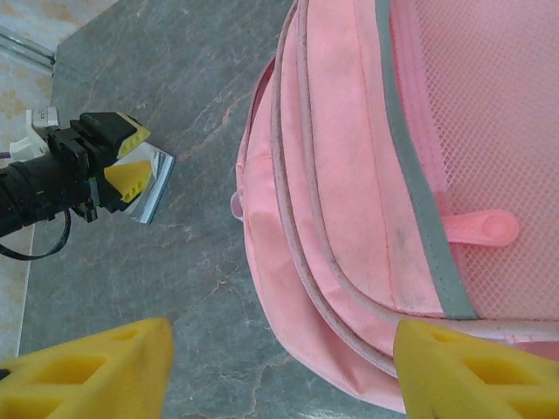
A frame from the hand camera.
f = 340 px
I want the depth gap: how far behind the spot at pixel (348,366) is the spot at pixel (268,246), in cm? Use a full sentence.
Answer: The distance from the camera to the spot at pixel (268,246) exceeds that to the spot at pixel (348,366) by 3.6 centimetres.
